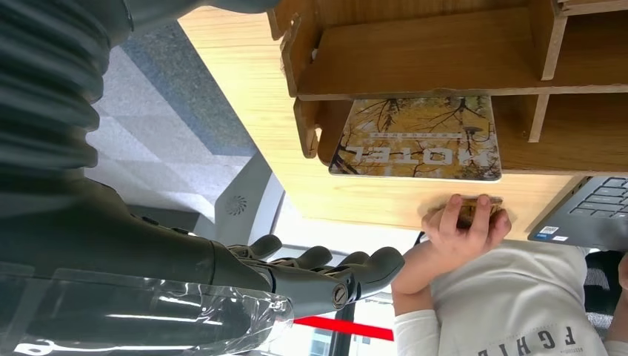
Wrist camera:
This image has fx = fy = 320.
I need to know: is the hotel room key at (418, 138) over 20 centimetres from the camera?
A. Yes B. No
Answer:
B
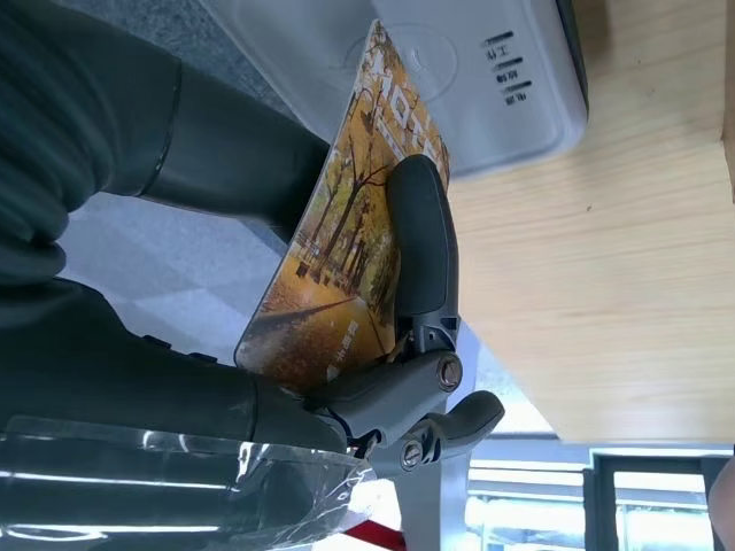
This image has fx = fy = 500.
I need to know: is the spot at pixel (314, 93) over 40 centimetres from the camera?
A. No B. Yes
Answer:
A
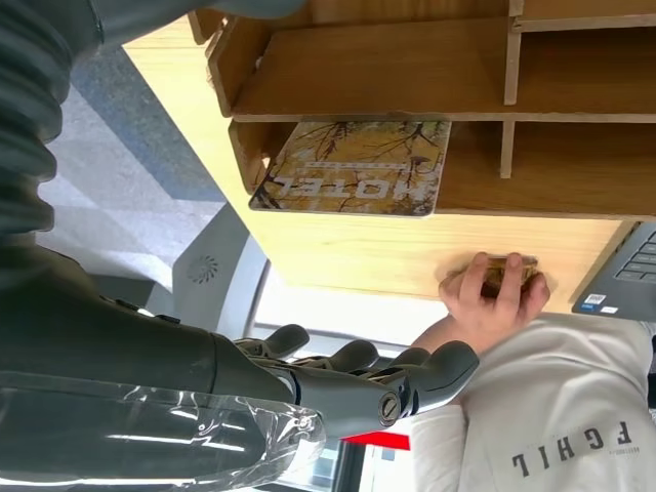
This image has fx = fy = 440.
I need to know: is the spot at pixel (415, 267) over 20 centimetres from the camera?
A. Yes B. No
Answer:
A
